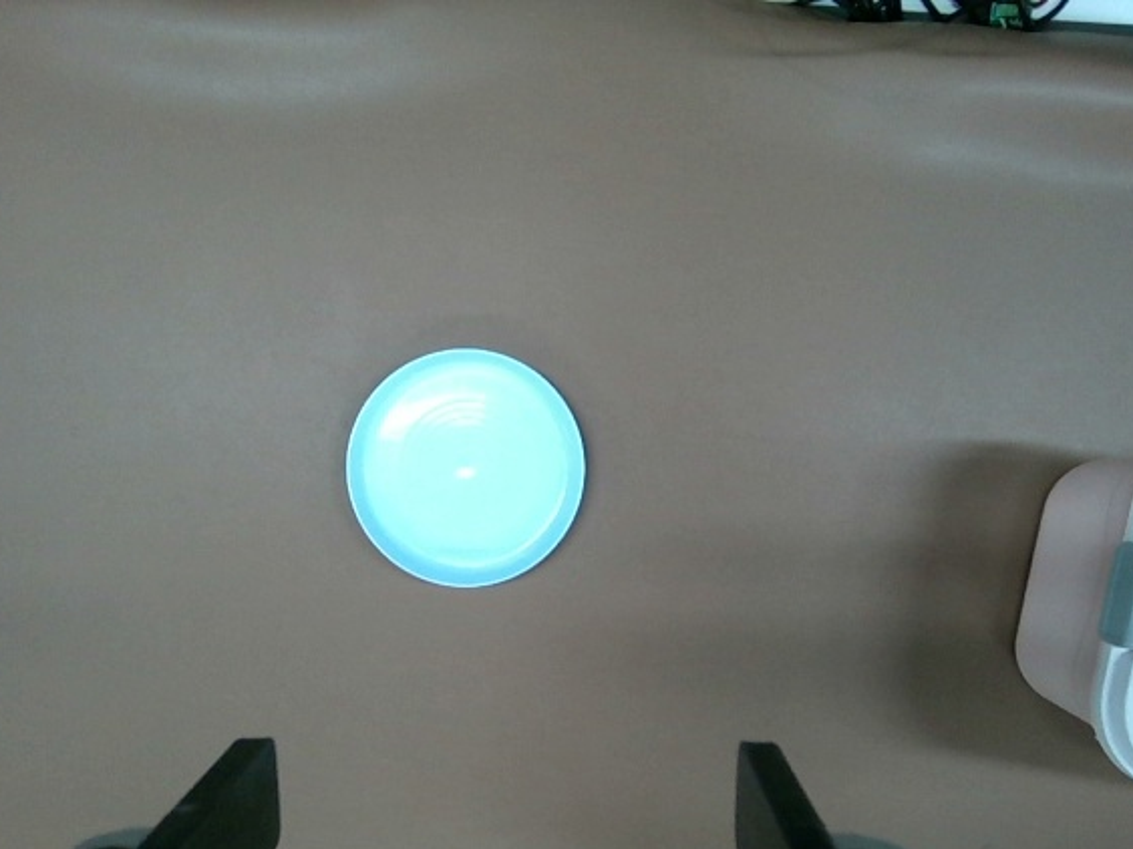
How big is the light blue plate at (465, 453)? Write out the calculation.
Real span ≈ 18.6 cm
Edge pixels: (465, 349), (465, 586)
Span in the image = 586 - 349 = 237 px
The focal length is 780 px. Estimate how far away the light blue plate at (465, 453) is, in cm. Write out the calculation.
Depth = focal length · real span / span in the image = 780 · 18.6 / 237 = 61.2 cm
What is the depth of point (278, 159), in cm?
61.6
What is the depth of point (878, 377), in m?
0.624
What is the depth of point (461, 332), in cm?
62.3
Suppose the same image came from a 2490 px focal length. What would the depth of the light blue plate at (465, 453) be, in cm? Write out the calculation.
Depth = focal length · real span / span in the image = 2490 · 18.6 / 237 = 195.4 cm
